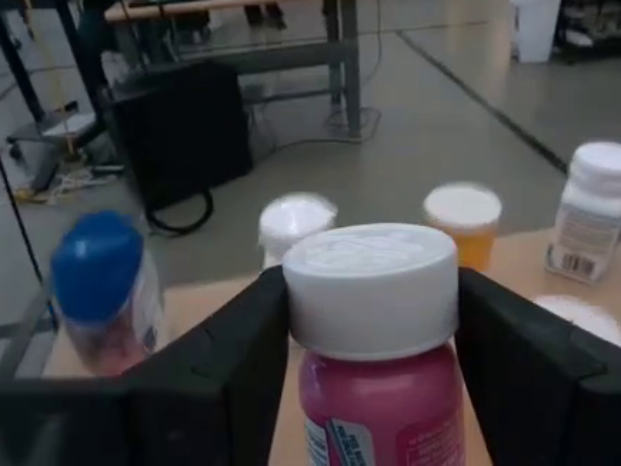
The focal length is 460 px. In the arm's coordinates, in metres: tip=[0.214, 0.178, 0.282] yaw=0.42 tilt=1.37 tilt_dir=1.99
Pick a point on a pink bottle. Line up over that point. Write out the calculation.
Pink bottle: at (380, 382)
Spot straight below the gripper: (372, 293)
Offset right in the image ≈ 0.000 m
Offset up in the image ≈ -0.027 m
Image right, in the arm's axes = (cos(yaw), sin(yaw)) = (cos(0.42), sin(0.42)) = (0.913, 0.408)
Image up, in the arm's axes = (-sin(yaw), cos(yaw)) = (-0.408, 0.913)
Move = offset right × image right + offset up × image up = 0.000 × (0.913, 0.408) + (-0.027) × (-0.408, 0.913) = (0.011, -0.025) m
Target = tip + move = (0.214, 0.178) + (0.011, -0.025) = (0.225, 0.153) m
Distance to move = √(0.011² + (-0.025)²) = 0.027 m
Already lined up (within 0.02 m)? 0.027 ≥ 0.02, so no
